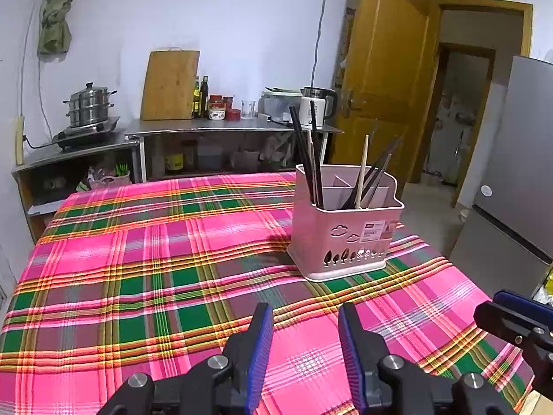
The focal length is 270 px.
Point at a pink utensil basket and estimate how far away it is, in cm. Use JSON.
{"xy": [334, 243], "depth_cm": 36.3}
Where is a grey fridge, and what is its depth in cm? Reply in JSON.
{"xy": [535, 189], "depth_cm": 80.9}
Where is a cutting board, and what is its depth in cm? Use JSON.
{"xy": [168, 96], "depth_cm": 127.4}
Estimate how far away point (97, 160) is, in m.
0.997
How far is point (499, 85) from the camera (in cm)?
198.5
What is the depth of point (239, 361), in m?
0.082
